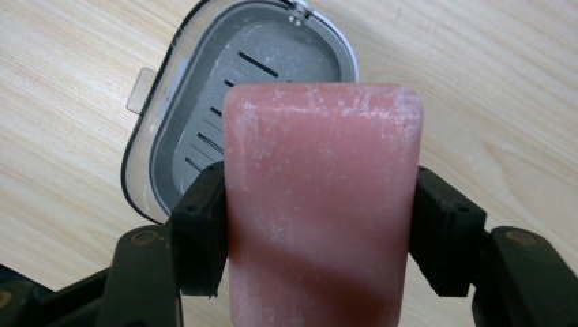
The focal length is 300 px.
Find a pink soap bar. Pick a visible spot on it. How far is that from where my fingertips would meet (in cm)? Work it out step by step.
Where the fingertips would meet: at (311, 180), depth ≈ 11.2 cm
Pink soap bar: at (322, 139), depth ≈ 7.1 cm
Ahead = object depth - fingertip depth = 7.1 - 11.2 = -4.1 cm
Right of the fingertips ≈ -0.1 cm
Down from the fingertips ≈ -1.2 cm
Distance = √(ahead² + right² + down²) = √((-4.1)² + (-0.1)² + (-1.2)²) = 4.3 cm
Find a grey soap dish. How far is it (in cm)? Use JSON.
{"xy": [247, 41], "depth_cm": 15.1}
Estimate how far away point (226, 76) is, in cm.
15.9
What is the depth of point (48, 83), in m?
0.196
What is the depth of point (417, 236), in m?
0.082
